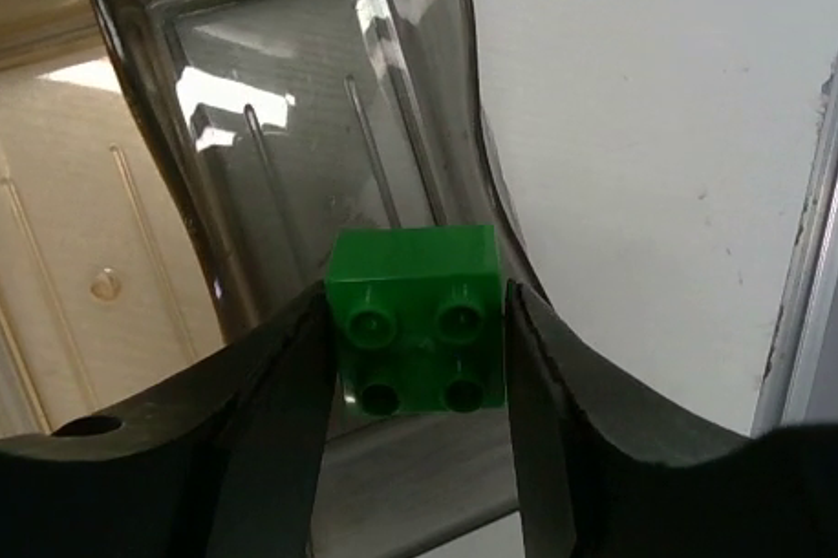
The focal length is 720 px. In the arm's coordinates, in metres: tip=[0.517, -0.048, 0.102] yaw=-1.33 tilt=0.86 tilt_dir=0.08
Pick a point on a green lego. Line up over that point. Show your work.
Green lego: at (416, 293)
Where the gripper would land: (420, 300)
Gap right in the picture ≈ -0.003 m
Gap up in the picture ≈ 0.004 m
Picture right, in the arm's axes = (cos(yaw), sin(yaw)) = (cos(-1.33), sin(-1.33)) = (0.238, -0.971)
Picture up, in the arm's axes = (-sin(yaw), cos(yaw)) = (0.971, 0.238)
Move = gap right × picture right + gap up × picture up = -0.003 × (0.238, -0.971) + 0.004 × (0.971, 0.238) = (0.003, 0.004) m
Target = tip + move = (0.517, -0.048) + (0.003, 0.004) = (0.520, -0.044) m
Length of the move = √(0.003² + 0.004²) = 0.005 m
Lined up before moving (within 0.02 m)? 0.005 < 0.02, so yes
